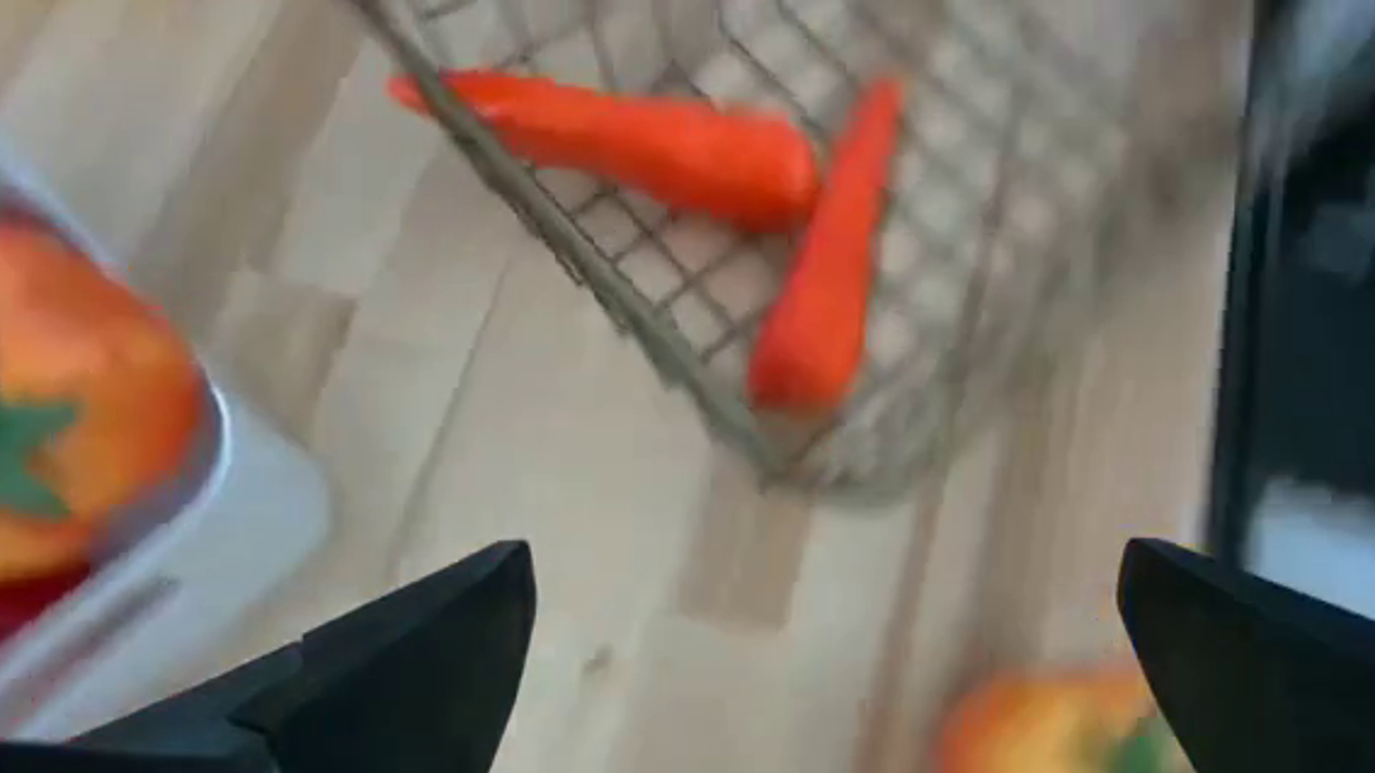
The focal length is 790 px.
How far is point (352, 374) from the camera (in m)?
0.272
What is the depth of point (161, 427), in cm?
18.5
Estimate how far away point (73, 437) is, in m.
0.172
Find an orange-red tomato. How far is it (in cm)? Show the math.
Position in the image: (88, 352)
Edges: (87, 262), (87, 556)
Span in pixels = 556 - 262 = 294 px
Actual span ≈ 6.9 cm
Depth = focal length · actual span / span in pixels = 790 · 6.9 / 294 = 18.5 cm
